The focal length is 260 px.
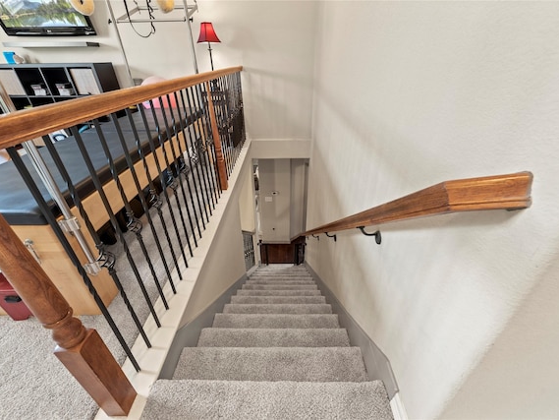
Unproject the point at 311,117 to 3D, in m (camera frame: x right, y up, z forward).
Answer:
(0.51, 1.44, 4.11)

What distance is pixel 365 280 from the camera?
4.92 ft

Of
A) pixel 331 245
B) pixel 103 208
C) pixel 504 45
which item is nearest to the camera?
pixel 504 45

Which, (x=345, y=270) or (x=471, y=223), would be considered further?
(x=345, y=270)

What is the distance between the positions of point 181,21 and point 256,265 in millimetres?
4509

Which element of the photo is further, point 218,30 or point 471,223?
point 218,30

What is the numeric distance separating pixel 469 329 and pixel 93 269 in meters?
1.34

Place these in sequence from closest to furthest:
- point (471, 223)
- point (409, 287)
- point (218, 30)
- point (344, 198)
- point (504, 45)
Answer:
point (504, 45), point (471, 223), point (409, 287), point (344, 198), point (218, 30)

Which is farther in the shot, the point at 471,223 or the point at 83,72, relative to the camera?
the point at 83,72

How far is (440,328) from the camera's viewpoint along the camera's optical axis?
72 centimetres

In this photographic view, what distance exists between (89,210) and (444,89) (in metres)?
1.57

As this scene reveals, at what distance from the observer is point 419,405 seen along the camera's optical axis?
82 centimetres

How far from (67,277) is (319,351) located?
48.8 inches

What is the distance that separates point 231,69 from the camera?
262cm

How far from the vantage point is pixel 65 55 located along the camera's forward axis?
4016 mm

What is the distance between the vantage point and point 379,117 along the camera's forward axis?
1258 mm

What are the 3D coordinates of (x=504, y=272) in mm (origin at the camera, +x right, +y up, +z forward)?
(442, -123, 512)

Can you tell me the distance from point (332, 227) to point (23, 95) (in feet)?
16.6

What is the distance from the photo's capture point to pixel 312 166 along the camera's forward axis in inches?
158

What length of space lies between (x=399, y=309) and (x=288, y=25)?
12.5 ft

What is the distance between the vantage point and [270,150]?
14.6 feet

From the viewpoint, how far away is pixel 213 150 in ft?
7.63

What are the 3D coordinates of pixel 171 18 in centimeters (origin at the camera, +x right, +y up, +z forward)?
(-146, 260, 359)
